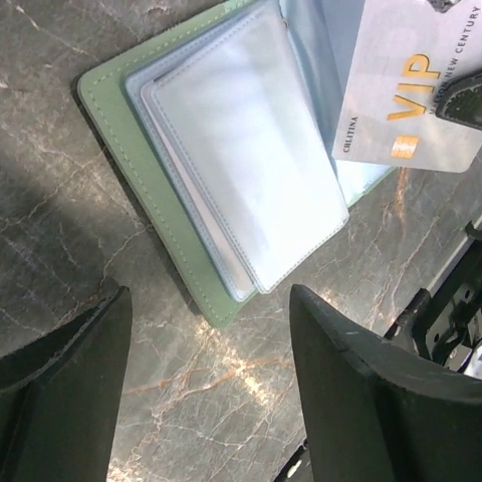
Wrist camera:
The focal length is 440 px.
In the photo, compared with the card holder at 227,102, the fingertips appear lower.
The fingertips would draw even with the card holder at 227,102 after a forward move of 49mm.
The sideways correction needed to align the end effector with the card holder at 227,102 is 7mm to the right.
